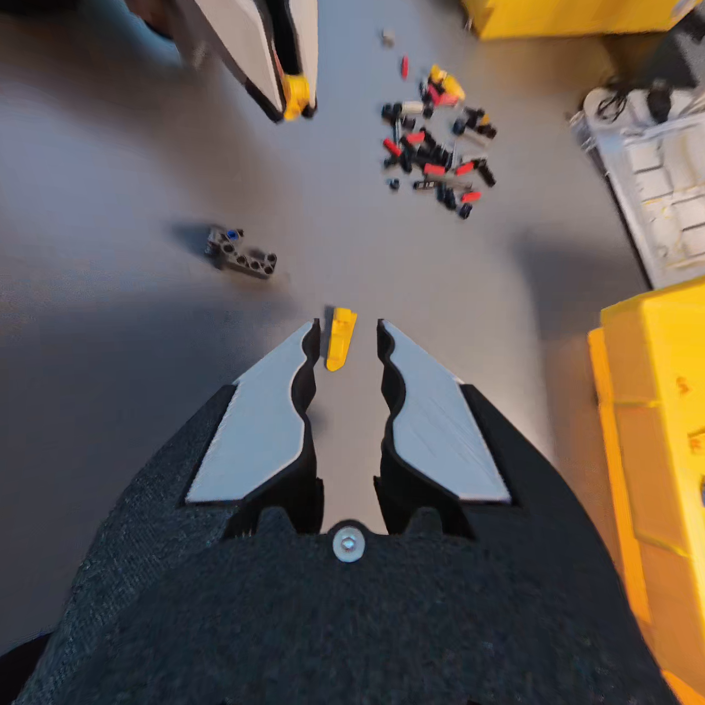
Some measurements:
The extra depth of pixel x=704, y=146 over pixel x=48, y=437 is 12.3 cm.
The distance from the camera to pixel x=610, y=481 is 20.6 cm.
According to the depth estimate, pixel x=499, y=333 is 21.2 cm from the camera.
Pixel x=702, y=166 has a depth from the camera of 26.7 cm.
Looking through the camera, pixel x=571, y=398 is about 21.4 cm away.
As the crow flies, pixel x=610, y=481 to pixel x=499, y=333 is 12.7 cm.
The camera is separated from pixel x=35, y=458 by 14.2 cm.
